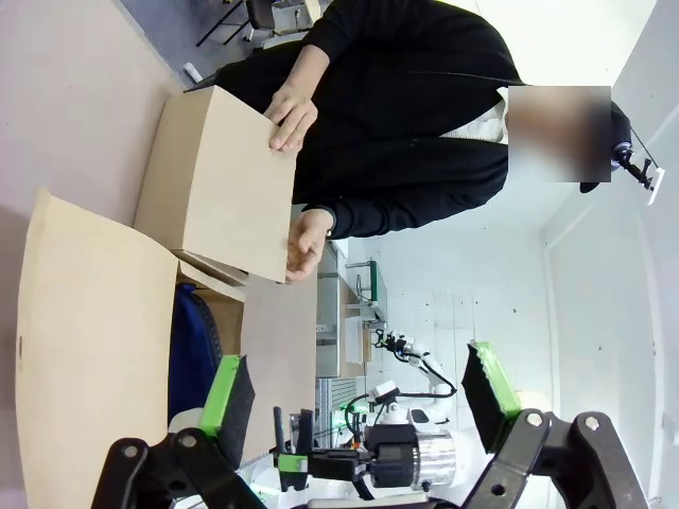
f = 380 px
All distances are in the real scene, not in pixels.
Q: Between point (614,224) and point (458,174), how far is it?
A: 1941 mm
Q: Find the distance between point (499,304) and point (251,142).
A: 3109 mm
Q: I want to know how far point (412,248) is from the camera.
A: 3548 mm
